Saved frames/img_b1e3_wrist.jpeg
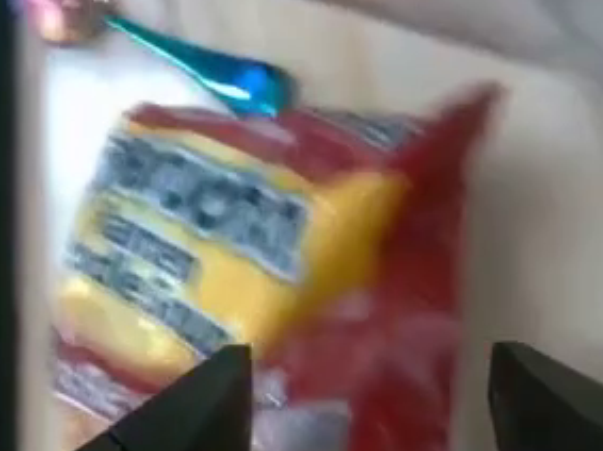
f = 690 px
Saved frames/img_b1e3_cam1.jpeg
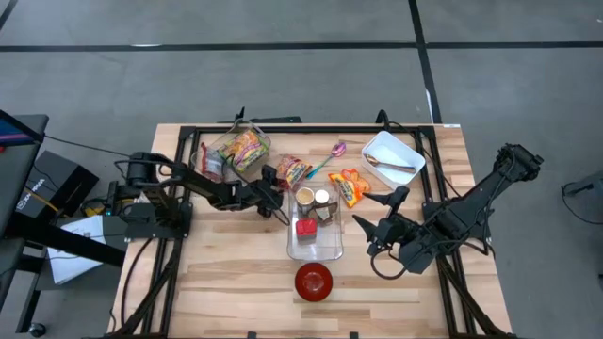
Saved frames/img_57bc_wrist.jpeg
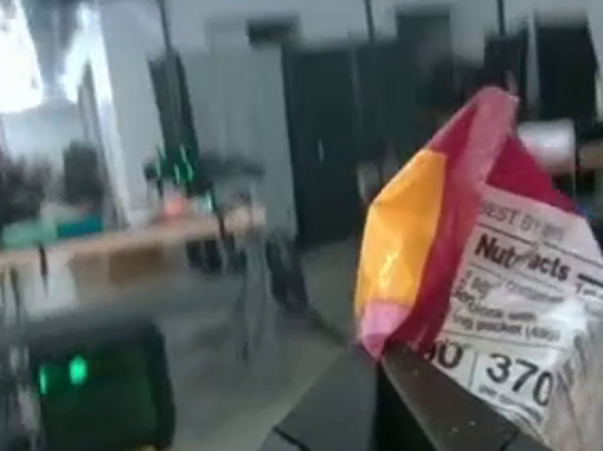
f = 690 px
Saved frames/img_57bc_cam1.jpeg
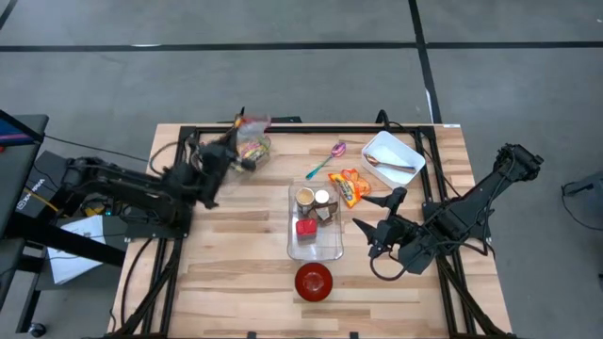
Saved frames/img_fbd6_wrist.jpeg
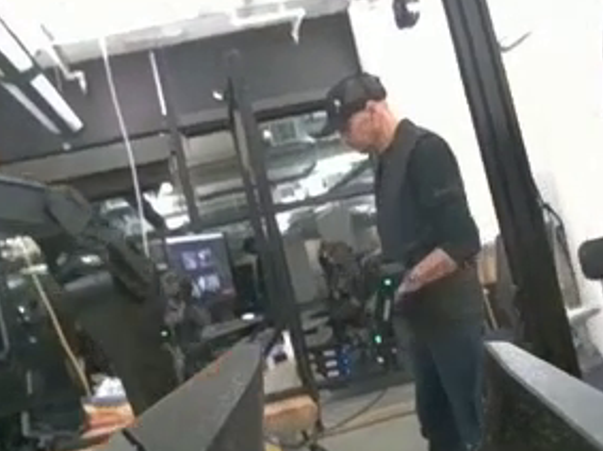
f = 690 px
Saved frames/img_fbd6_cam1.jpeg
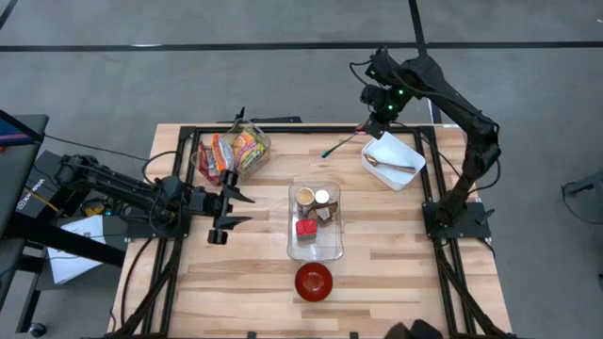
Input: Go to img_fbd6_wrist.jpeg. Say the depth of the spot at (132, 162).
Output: About 188 inches
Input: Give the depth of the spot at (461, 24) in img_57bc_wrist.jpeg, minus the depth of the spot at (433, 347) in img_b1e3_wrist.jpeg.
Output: 161 inches
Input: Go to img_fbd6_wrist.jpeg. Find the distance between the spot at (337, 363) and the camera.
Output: About 119 inches
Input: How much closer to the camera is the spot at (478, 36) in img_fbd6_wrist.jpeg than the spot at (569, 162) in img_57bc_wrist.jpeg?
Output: 121 inches
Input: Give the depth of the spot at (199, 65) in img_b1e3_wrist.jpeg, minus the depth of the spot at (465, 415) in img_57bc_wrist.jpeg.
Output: 5 inches
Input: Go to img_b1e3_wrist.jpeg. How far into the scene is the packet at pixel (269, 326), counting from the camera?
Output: About 5 inches
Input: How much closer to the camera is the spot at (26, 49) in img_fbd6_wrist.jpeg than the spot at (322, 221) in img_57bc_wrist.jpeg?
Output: 44 inches
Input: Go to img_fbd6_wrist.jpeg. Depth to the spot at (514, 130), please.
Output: About 28 inches
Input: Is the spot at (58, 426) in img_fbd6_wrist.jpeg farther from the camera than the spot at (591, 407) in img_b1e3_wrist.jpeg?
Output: Yes
